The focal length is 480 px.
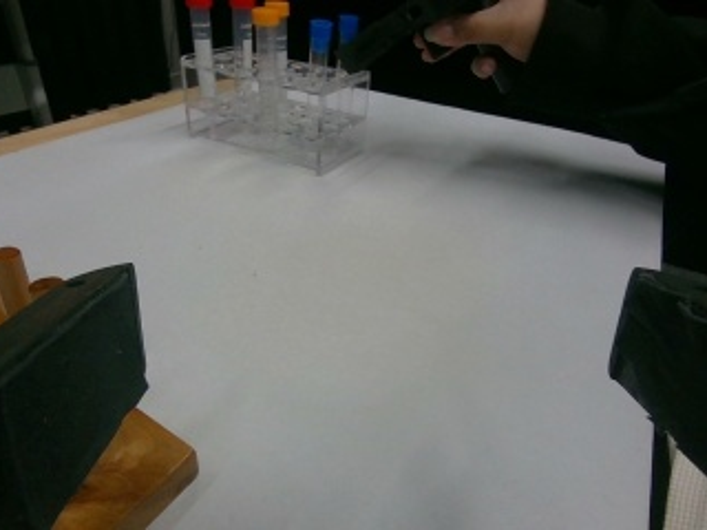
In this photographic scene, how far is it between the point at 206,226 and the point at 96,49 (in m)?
2.344

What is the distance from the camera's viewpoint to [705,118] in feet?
1.189

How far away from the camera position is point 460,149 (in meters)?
0.488

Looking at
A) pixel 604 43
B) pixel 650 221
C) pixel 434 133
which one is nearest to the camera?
pixel 604 43

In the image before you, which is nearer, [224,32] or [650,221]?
[650,221]

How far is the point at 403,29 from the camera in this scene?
370 millimetres

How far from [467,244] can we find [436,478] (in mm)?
184

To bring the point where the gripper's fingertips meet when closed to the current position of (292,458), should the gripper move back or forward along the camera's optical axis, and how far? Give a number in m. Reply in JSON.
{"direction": "forward", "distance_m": 0.073}

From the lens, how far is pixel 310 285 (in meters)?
0.282

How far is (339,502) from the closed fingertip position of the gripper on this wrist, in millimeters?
100

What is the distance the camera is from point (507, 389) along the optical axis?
0.227m

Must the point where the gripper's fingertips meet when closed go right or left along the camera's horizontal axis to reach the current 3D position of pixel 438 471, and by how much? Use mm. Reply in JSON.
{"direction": "right", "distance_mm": 29}

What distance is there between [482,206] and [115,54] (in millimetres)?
2448

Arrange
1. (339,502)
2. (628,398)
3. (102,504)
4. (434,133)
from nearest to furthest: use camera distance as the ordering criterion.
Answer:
1. (102,504)
2. (339,502)
3. (628,398)
4. (434,133)

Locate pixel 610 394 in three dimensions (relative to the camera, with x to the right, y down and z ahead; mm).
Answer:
(121, 61, 230)

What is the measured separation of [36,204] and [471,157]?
0.374m

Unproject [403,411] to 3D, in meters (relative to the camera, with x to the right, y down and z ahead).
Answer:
(0.022, 0.064, 0.211)

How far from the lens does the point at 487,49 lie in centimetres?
39.6

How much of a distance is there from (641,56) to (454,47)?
0.439ft

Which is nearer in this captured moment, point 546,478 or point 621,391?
point 546,478

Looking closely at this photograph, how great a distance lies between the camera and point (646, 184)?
445 millimetres

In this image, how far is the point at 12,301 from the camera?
130 mm

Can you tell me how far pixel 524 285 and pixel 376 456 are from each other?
157mm

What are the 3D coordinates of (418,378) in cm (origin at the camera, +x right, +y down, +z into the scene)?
(3.0, 5.4, 22.7)

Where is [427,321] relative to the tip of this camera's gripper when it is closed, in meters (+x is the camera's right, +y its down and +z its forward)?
(0.036, 0.023, 0.150)

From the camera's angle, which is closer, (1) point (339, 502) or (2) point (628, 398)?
(1) point (339, 502)

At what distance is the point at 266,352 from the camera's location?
23.3cm
